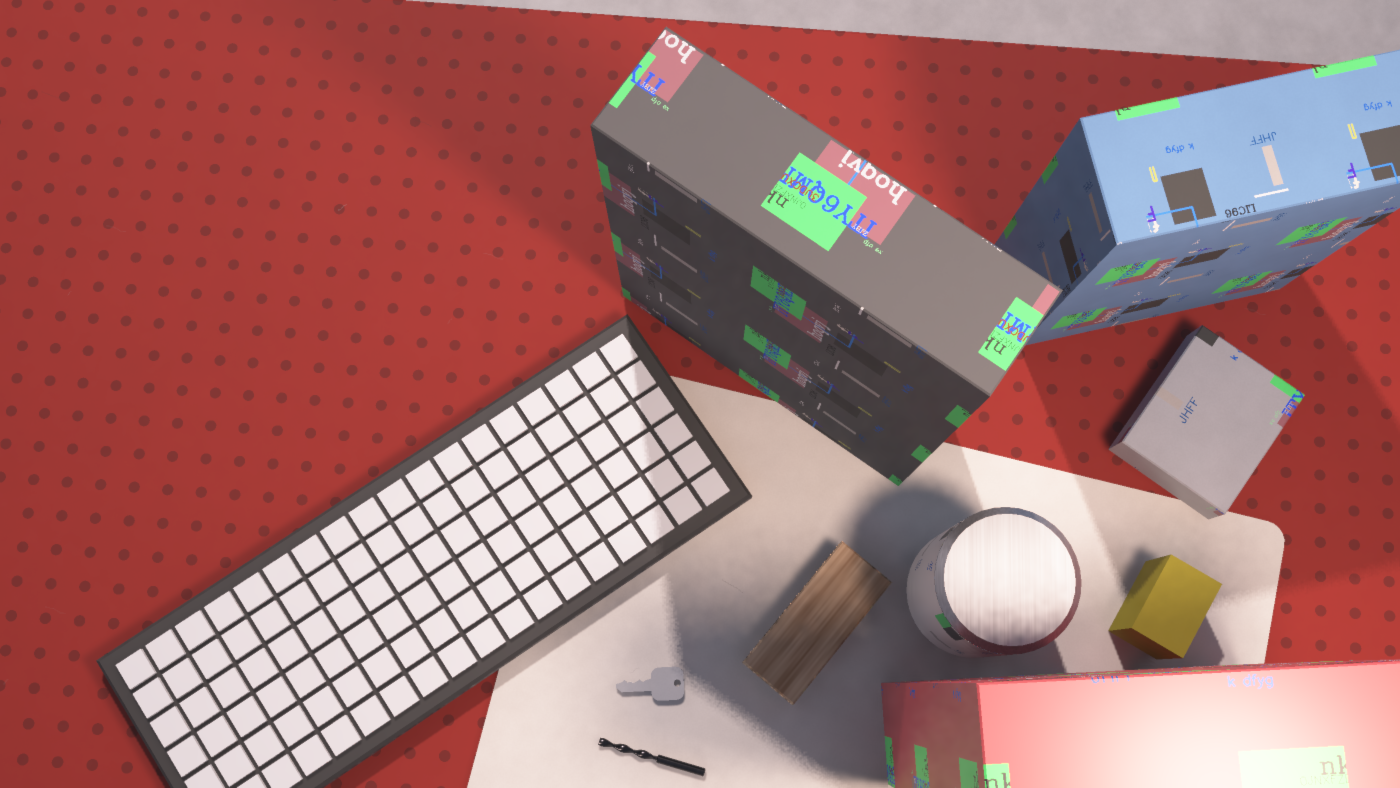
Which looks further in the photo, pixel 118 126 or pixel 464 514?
pixel 118 126

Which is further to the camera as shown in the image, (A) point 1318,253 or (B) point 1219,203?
(A) point 1318,253

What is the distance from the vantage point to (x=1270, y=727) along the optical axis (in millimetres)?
541

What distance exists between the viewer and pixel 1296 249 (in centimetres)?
77.1

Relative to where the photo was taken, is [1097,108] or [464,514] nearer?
[464,514]

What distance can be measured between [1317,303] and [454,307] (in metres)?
0.517

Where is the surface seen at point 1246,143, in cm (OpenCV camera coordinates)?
(25.3, -11.6, 67.6)

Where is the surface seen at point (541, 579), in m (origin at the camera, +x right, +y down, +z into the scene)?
(-0.090, 0.105, 0.829)

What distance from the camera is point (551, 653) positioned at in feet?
2.738

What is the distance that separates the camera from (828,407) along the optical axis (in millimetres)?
787

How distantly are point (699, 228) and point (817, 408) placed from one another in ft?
0.647

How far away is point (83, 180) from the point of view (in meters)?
0.891

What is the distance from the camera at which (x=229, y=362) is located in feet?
2.851

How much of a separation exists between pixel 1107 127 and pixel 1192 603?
0.276 m

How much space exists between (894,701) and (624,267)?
10.84 inches

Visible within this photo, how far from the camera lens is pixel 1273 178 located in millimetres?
673

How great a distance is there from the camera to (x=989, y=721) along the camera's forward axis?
0.542m
